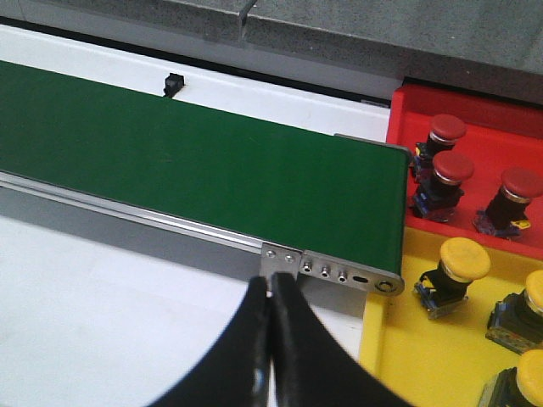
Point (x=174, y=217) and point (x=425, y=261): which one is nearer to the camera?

Point (x=174, y=217).

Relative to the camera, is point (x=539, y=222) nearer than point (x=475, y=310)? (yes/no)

No.

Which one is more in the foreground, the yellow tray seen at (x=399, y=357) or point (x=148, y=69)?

The yellow tray seen at (x=399, y=357).

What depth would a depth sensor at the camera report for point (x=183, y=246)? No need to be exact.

41 centimeters.

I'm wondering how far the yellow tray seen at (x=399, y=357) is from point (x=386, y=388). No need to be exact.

31 centimeters.

